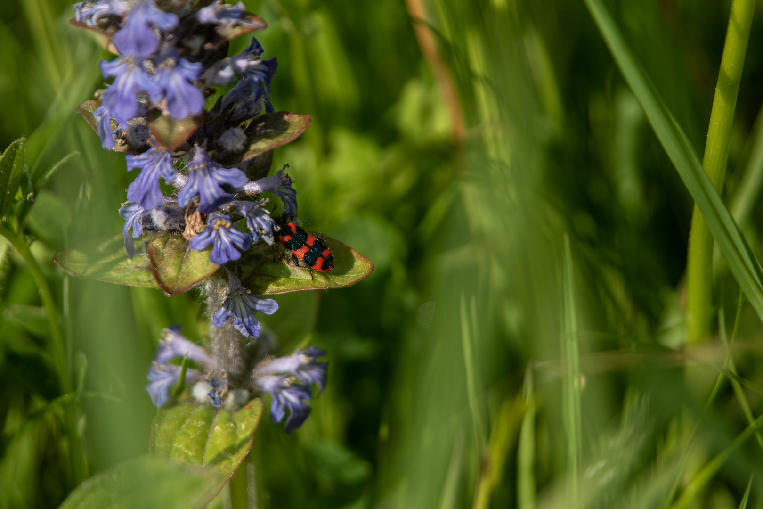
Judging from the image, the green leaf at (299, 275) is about 2.0 centimeters long.
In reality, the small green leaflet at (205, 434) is 1.6 centimeters wide.
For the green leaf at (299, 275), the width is 0.9 centimeters.
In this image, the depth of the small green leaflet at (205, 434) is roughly 13.5 centimeters.
